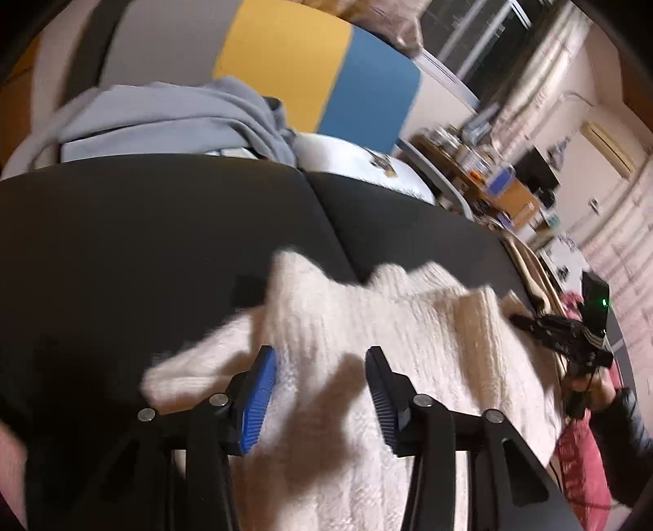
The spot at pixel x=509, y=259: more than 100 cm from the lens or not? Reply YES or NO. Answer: NO
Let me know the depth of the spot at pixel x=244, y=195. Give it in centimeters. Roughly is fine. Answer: It's about 24 cm away.
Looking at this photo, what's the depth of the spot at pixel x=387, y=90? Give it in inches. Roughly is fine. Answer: Maybe 27 in.
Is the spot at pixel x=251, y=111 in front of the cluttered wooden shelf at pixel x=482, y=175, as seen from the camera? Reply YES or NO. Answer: YES
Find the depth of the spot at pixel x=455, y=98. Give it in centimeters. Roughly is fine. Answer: The depth is 102 cm.
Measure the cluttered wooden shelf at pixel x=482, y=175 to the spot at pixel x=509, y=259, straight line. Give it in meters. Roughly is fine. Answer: Looks like 0.93 m.
